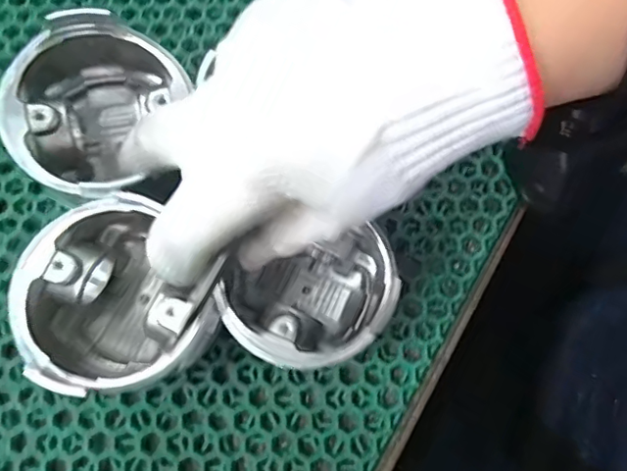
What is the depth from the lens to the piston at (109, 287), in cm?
22.1
